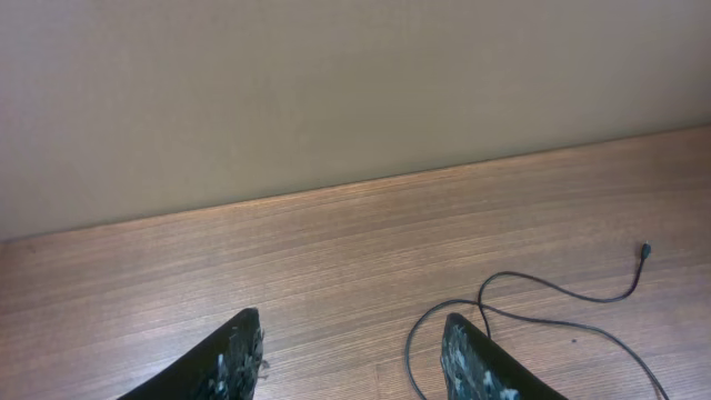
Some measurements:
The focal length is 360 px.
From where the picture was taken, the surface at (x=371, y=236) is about 542 mm away.
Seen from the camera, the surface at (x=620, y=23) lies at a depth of 462 mm.
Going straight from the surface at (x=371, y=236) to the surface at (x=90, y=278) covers 419 mm.
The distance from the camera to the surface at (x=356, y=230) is 550 mm.
